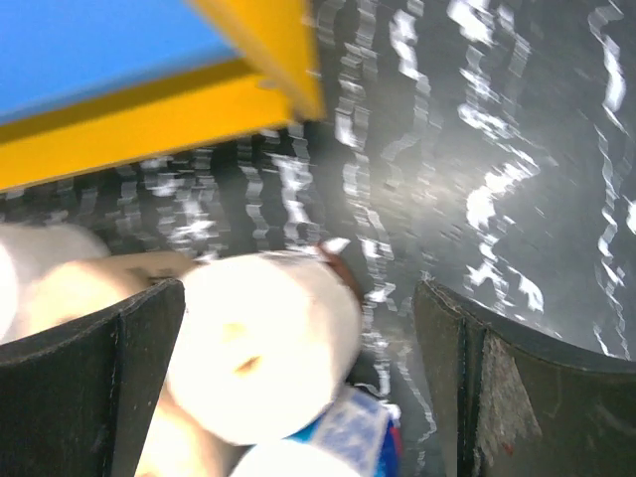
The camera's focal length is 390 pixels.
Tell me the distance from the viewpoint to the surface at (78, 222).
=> The camera is 40.3 cm from the surface at (78, 222).
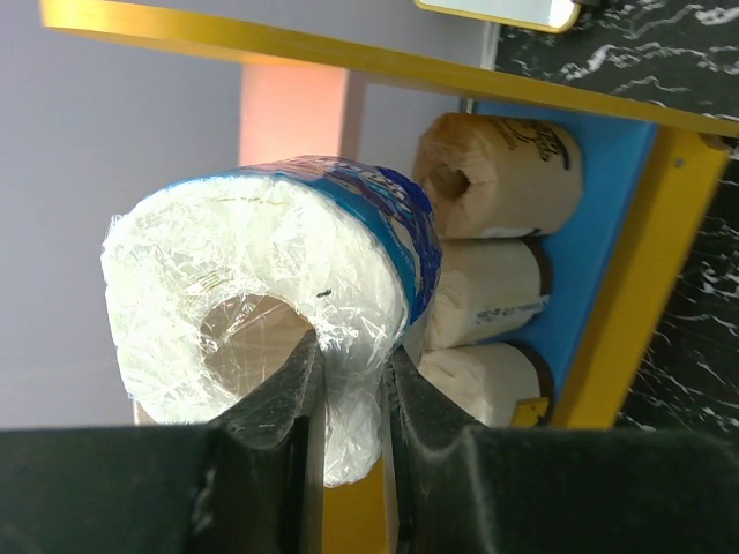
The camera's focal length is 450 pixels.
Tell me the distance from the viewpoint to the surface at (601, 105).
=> The camera is 31.3 cm from the surface at (601, 105).
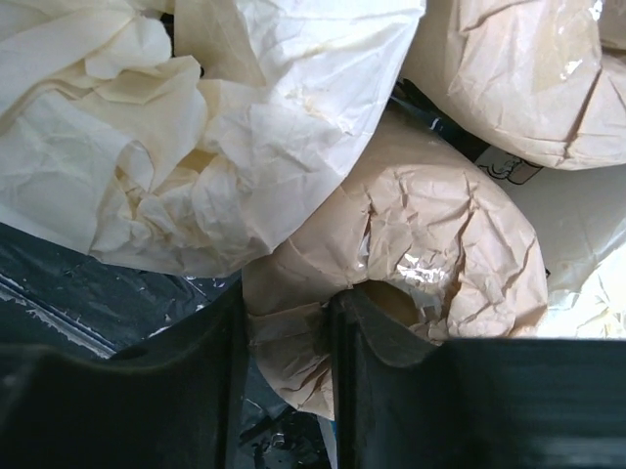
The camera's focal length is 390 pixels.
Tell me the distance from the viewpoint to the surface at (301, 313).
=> The camera is 11.6 cm from the surface at (301, 313).
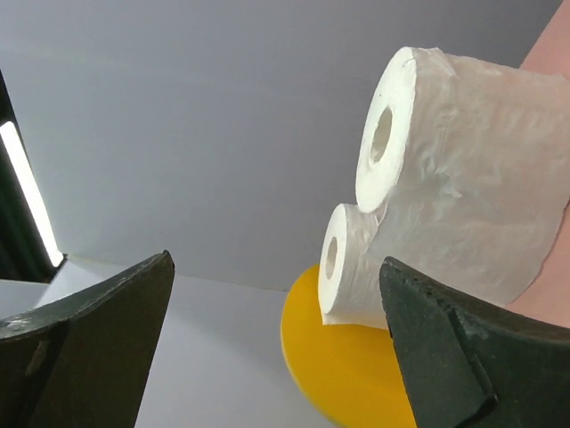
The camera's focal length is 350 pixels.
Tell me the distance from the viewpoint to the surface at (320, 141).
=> The camera is 49.4 cm from the surface at (320, 141).
